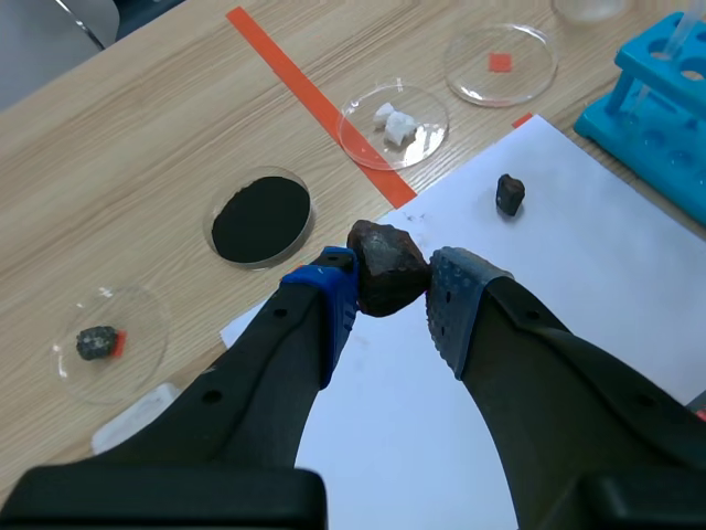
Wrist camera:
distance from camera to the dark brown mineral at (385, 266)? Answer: 0.136 meters
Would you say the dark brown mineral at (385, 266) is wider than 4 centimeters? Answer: nope
